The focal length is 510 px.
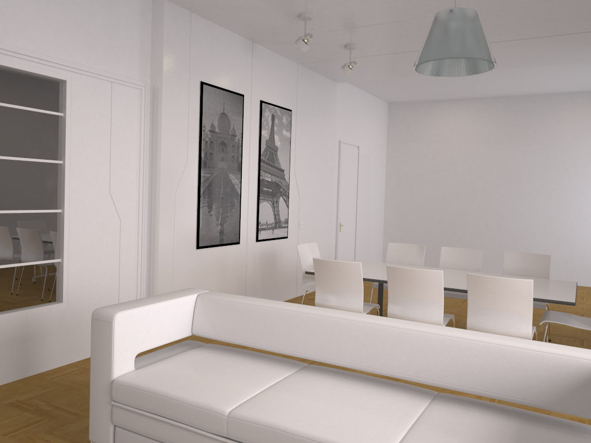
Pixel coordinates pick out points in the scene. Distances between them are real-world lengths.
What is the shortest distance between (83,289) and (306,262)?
236cm

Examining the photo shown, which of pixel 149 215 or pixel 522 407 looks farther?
pixel 149 215

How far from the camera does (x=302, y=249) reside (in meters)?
5.76

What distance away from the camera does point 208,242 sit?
220 inches

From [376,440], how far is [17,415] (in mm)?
2527

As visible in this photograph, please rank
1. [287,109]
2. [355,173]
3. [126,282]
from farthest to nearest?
[355,173] → [287,109] → [126,282]

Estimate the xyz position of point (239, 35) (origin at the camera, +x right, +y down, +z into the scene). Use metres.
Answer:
(-0.65, -2.04, 5.95)

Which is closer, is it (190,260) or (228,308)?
(228,308)

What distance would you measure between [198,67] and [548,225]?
727 cm

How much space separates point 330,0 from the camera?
480cm

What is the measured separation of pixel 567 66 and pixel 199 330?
692 cm

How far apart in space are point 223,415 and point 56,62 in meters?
3.16

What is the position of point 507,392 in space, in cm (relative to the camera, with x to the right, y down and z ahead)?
(95, 82, 230)

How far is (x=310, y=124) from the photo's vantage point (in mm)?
7573

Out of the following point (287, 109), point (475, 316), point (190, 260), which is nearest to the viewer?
point (475, 316)

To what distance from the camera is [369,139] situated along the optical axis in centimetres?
1010

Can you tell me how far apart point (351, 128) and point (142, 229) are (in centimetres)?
531

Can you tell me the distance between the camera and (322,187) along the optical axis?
8019 millimetres

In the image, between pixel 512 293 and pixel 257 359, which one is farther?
pixel 512 293

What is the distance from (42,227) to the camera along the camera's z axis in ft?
13.5

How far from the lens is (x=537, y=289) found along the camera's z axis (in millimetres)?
4556

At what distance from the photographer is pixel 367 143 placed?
10.0 m

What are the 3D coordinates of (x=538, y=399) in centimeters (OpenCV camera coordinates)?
(106, 83, 224)
